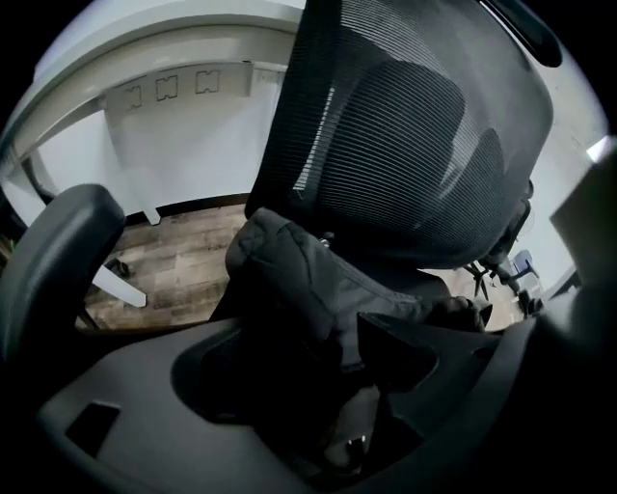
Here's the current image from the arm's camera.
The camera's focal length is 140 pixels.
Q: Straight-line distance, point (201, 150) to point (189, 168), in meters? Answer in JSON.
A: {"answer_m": 0.106}
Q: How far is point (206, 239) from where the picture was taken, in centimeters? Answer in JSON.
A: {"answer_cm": 63.2}
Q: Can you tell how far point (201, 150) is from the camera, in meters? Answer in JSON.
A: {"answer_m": 0.542}
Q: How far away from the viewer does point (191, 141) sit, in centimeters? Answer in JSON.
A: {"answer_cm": 49.1}
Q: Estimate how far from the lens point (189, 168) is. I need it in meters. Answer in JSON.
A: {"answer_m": 0.561}
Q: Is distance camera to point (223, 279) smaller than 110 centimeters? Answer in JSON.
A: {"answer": true}
